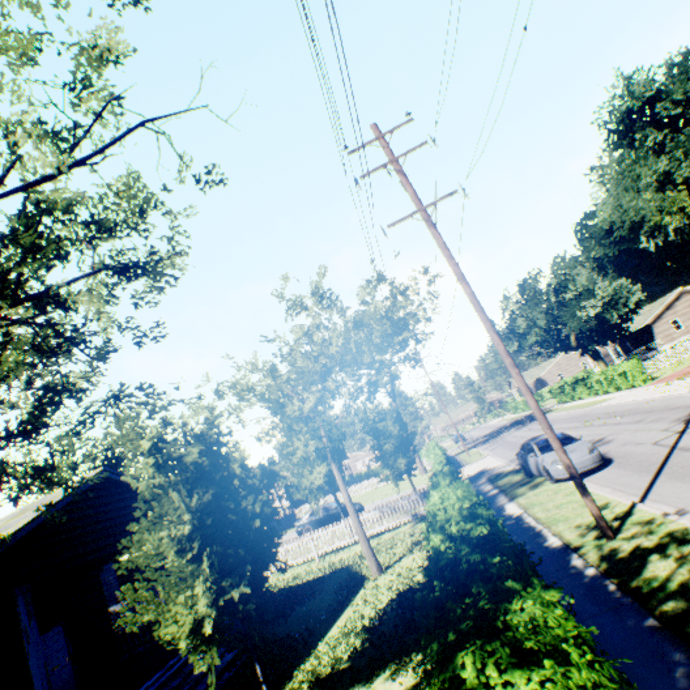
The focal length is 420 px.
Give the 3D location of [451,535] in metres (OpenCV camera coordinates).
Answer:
(1.94, 3.46, 7.48)

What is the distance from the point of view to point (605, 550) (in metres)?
8.41

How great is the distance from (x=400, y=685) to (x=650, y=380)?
34.4 m

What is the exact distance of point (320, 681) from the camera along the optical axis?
8.67 meters

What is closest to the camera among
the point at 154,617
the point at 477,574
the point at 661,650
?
the point at 477,574

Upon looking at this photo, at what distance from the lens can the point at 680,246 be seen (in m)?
67.2

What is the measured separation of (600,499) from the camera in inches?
452

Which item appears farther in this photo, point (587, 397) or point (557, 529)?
point (587, 397)

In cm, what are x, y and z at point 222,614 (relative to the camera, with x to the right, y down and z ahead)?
(-218, 483, 738)

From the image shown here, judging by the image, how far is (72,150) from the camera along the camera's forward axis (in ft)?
11.8

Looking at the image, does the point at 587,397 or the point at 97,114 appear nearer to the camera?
the point at 97,114

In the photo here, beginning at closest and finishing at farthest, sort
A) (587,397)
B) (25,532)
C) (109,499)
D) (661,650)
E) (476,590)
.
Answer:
(476,590) → (661,650) → (25,532) → (109,499) → (587,397)

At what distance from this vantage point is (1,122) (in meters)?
4.08

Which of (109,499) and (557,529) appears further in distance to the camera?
(109,499)

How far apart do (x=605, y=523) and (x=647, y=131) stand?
7503cm

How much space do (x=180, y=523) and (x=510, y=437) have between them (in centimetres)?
3979

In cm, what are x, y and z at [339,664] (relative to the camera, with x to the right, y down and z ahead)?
(-13, 720, 923)

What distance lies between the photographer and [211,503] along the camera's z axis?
8003 millimetres

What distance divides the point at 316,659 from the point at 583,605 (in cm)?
642

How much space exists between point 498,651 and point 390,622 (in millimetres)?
8498

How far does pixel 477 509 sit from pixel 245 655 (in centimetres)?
909

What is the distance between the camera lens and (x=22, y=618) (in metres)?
8.80

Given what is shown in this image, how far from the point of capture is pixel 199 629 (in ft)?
23.8
